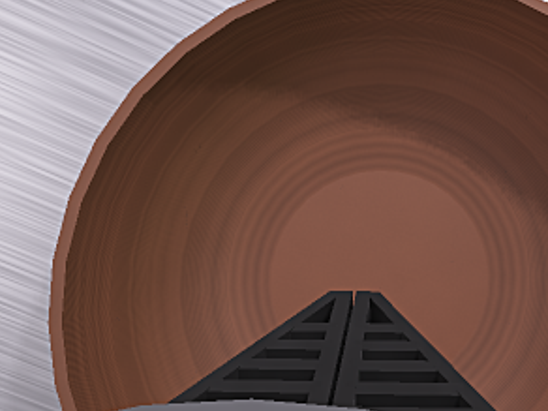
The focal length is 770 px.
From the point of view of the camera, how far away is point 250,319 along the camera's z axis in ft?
0.79

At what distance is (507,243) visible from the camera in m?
0.24

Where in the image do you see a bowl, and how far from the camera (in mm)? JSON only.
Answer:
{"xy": [411, 197], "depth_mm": 241}

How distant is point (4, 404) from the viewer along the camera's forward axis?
24.8cm

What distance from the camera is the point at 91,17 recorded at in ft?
0.80
